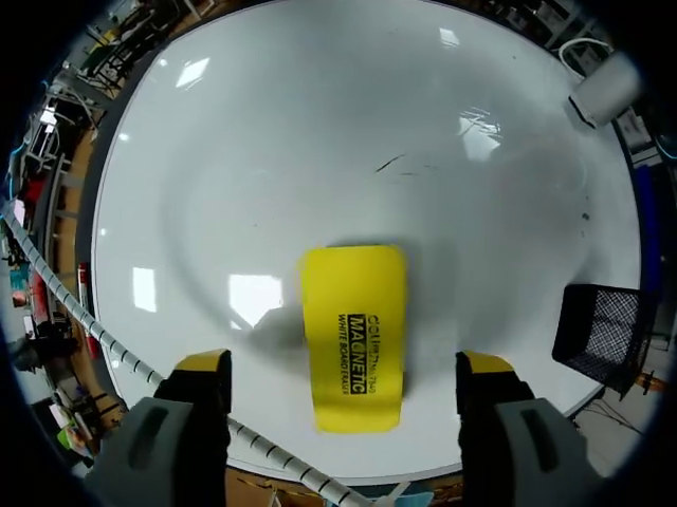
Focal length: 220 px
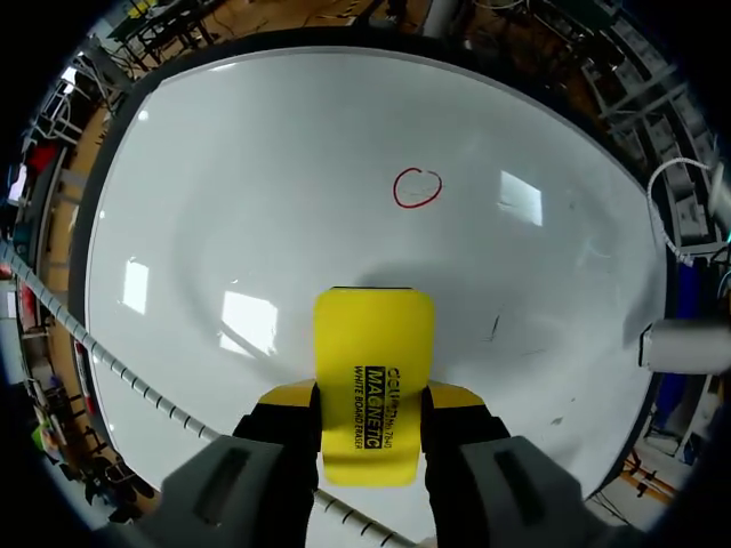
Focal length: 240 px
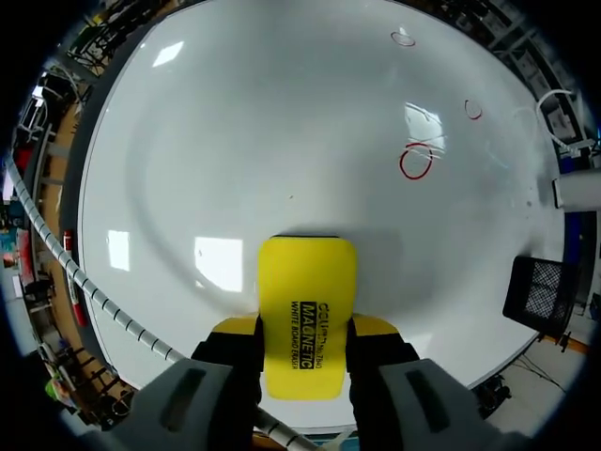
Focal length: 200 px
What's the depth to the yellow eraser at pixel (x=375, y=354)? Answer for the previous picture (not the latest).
The depth is 9.2 cm.

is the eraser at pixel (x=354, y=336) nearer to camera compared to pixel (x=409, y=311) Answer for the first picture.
yes

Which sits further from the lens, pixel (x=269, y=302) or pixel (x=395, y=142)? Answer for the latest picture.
The more distant is pixel (x=395, y=142).

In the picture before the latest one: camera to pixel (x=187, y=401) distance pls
Close to 14.0 cm.

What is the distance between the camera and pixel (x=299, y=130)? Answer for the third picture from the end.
I'd say 13.0 cm.

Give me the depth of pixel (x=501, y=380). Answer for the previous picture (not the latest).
Maybe 15.1 cm.

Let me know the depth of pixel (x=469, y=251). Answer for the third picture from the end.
The camera is 12.5 cm from pixel (x=469, y=251).

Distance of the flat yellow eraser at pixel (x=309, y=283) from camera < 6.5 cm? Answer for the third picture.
no

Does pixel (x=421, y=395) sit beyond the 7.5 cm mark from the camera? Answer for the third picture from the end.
yes

